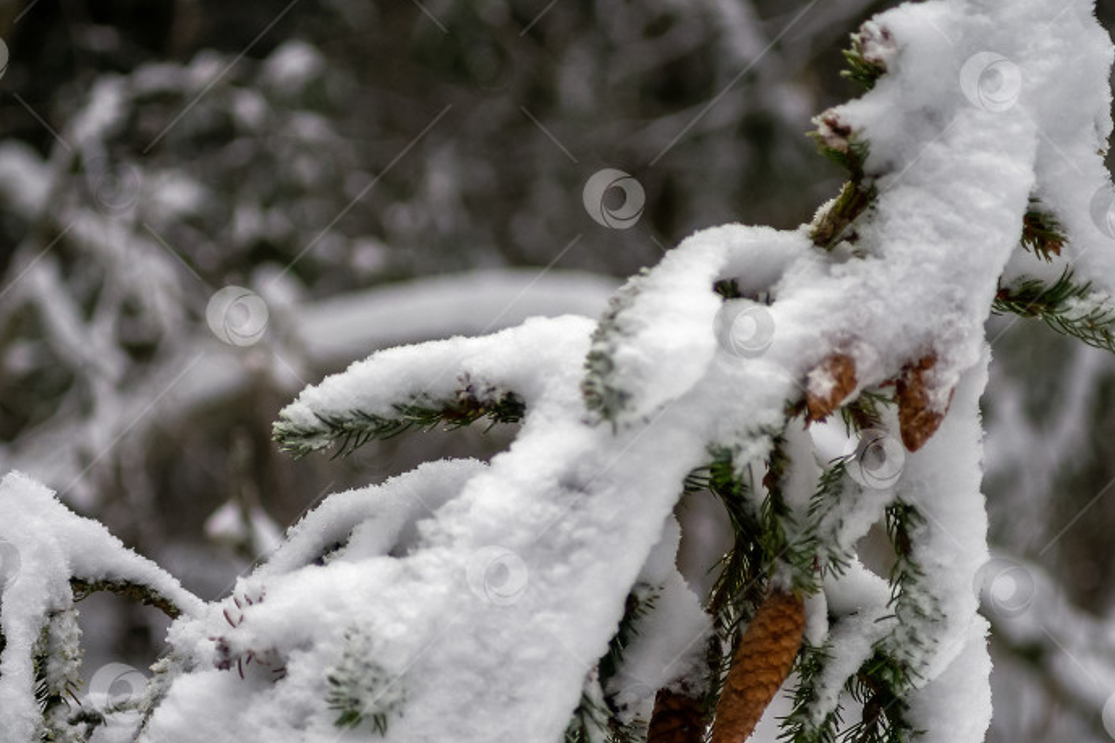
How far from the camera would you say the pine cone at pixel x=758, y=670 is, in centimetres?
The pine cone at pixel x=758, y=670 sits about 83.3 centimetres away.
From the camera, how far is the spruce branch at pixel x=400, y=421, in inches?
Its depth is about 36.8 inches.
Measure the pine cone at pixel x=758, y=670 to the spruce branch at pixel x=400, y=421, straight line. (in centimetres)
Looks like 29.8 centimetres.
